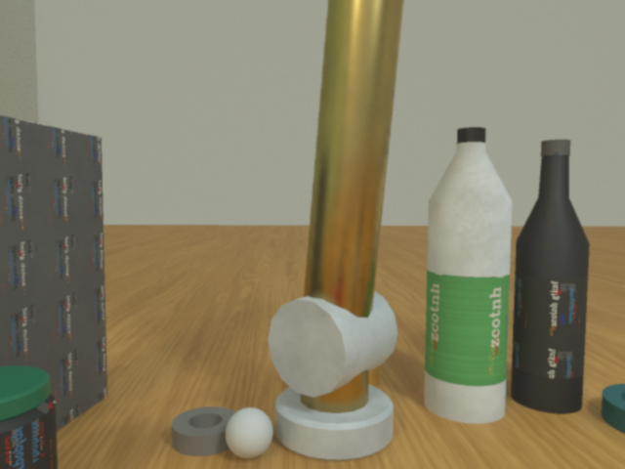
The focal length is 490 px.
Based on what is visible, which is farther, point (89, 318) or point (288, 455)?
point (89, 318)

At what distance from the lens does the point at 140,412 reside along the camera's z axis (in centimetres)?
53.1

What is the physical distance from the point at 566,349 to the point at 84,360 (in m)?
0.524

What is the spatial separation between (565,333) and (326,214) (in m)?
0.304

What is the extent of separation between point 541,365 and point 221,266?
1.307m

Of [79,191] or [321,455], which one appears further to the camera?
[79,191]

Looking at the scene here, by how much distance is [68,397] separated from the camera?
1.651 ft

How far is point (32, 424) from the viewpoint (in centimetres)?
32.6

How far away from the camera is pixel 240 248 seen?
233.4cm

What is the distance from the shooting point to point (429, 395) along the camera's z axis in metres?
0.541

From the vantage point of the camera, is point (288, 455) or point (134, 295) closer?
point (288, 455)

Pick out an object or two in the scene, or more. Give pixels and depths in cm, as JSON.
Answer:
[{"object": "ball", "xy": [249, 433], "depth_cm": 42.2}, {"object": "bottle", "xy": [551, 294], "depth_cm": 52.8}]

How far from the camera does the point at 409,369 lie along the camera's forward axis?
2.201 ft

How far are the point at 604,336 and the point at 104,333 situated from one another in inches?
31.45

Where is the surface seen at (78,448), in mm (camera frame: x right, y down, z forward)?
(-218, 200, 453)

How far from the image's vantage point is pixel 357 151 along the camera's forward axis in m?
0.425

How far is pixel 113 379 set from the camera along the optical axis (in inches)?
24.73

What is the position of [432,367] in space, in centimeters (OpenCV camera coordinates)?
(13.1, 14.6, 53.4)
